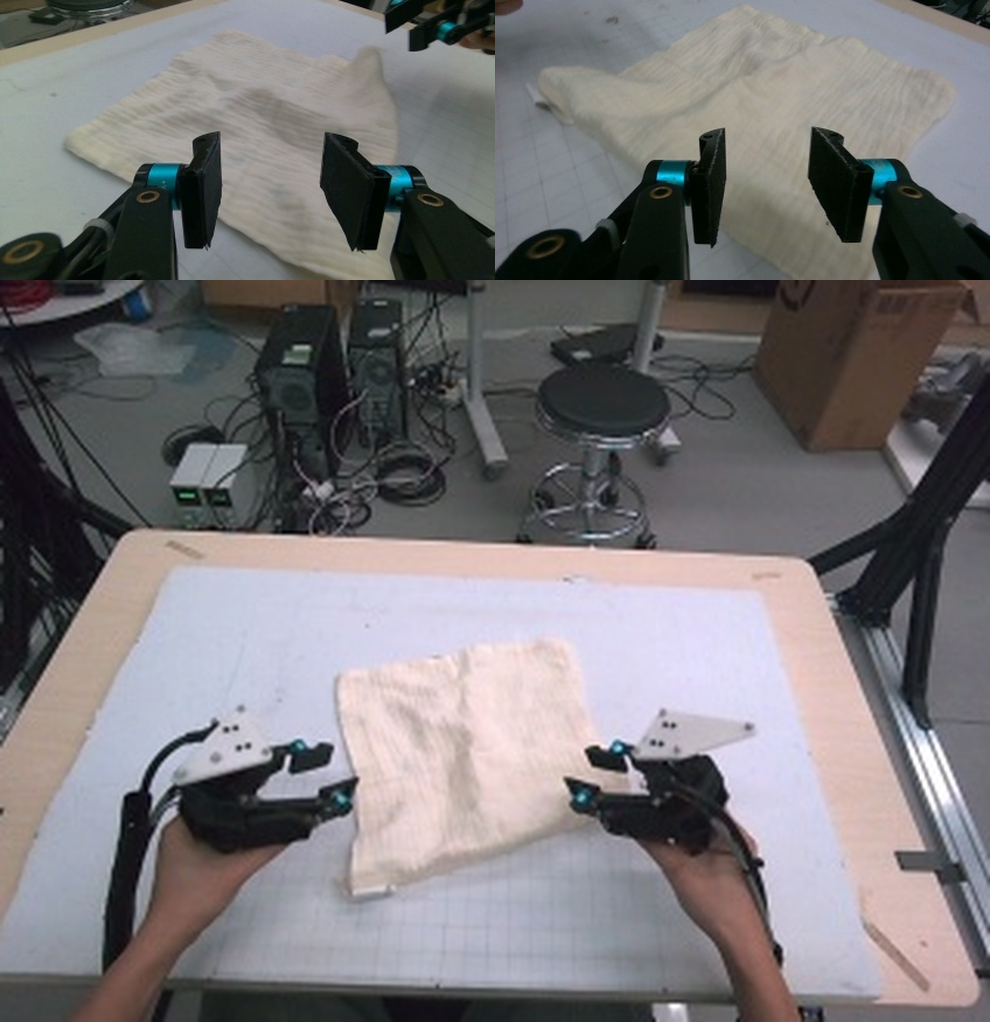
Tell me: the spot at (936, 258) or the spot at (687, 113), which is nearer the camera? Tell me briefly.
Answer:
Going with the spot at (936, 258).
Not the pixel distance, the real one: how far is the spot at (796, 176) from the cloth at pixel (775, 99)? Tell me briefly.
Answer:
The distance is about 8.4cm.
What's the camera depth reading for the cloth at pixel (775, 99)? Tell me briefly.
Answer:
About 23.9cm from the camera.
